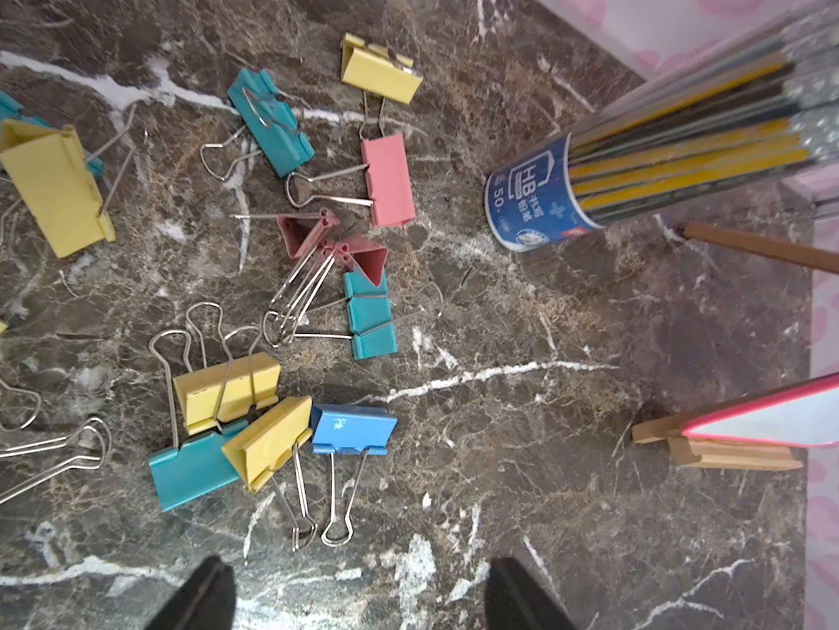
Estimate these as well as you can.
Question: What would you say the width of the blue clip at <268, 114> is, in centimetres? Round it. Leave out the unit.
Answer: 3

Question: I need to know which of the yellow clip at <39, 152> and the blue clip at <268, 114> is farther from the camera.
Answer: blue clip

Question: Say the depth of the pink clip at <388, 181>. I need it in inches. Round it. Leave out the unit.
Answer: 11

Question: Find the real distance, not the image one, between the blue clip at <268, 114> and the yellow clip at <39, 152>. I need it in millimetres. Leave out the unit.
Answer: 113

